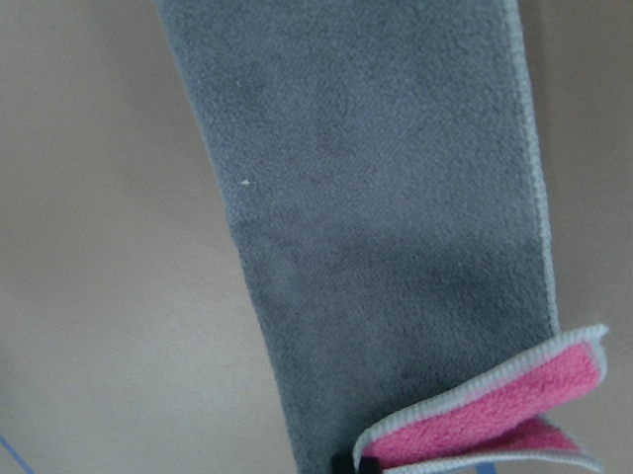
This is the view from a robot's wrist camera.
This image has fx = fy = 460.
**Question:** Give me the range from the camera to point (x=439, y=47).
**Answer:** Close to 6.1 inches.

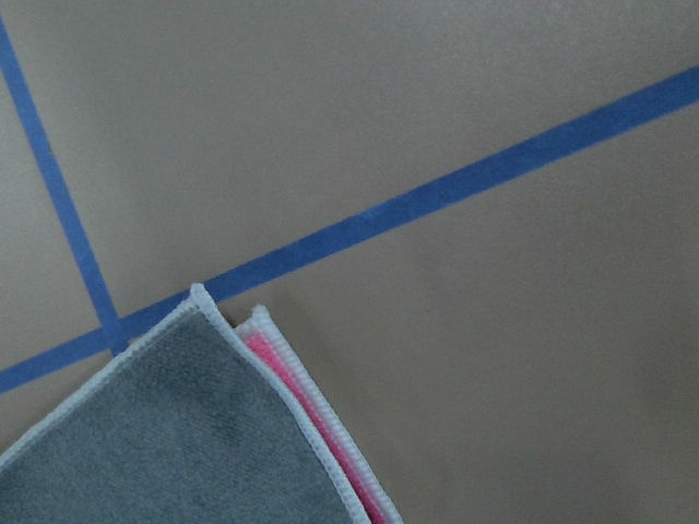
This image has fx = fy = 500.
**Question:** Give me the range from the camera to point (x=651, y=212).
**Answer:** Close to 6.2 inches.

